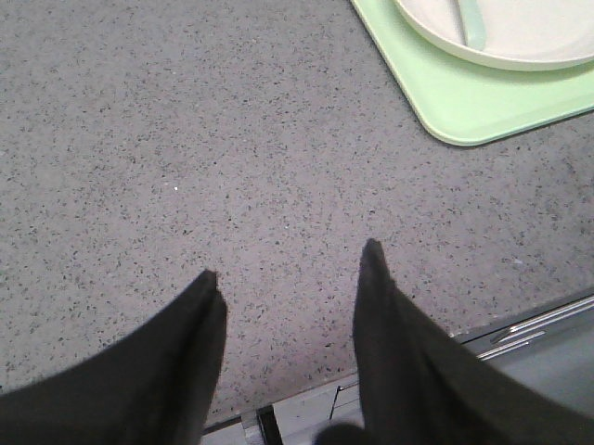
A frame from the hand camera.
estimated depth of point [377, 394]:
103 millimeters
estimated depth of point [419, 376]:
80 millimeters
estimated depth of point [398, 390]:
90 millimeters
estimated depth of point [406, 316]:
95 millimeters
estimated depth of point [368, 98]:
380 millimeters
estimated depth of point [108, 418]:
61 millimeters
